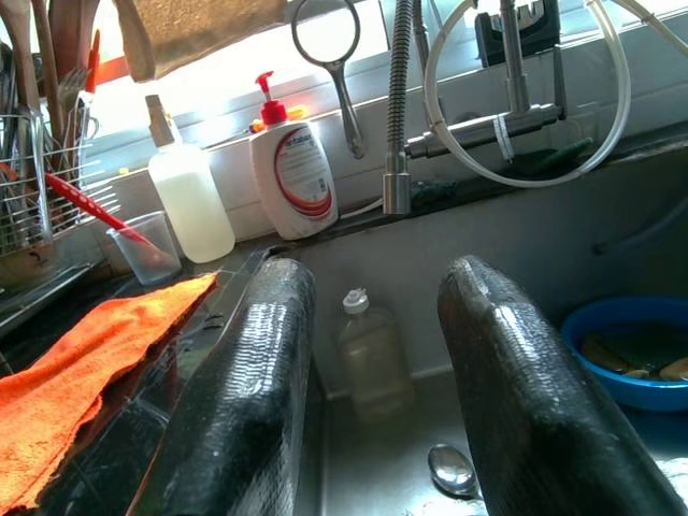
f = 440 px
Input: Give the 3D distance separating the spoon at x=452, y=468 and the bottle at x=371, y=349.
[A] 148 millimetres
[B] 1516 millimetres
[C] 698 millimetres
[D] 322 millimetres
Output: A
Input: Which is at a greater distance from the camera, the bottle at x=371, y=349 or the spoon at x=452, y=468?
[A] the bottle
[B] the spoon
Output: A
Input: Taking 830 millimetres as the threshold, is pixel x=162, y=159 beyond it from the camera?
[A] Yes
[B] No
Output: B
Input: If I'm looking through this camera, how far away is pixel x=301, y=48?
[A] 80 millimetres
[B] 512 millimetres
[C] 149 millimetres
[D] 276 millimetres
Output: B
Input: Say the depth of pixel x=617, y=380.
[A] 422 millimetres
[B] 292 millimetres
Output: A
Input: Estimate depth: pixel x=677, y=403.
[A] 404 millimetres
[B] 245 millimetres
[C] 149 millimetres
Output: A
